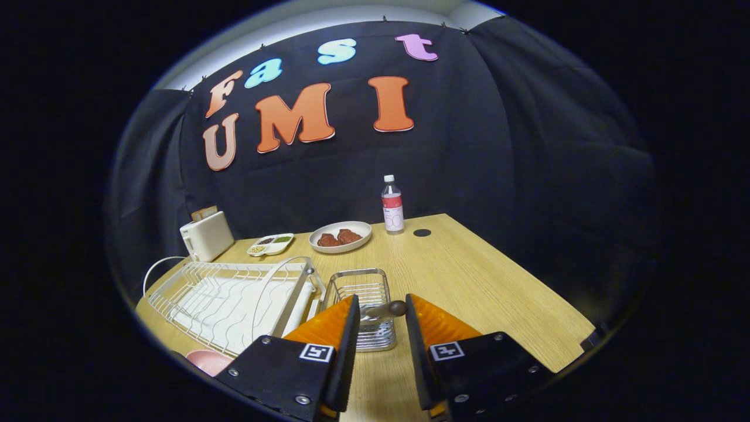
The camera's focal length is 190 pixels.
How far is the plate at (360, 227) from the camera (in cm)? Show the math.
True span ≈ 19.1 cm
Edge pixels: (310, 244), (371, 230)
Span in the image = √((371 - 310)² + (244 - 230)²) = 63 px
Distance = focal length × true span / span in the image = 190 × 19.1 / 63 = 57.6 cm
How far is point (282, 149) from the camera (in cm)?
65.9
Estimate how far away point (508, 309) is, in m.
0.216
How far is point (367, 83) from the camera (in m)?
0.587
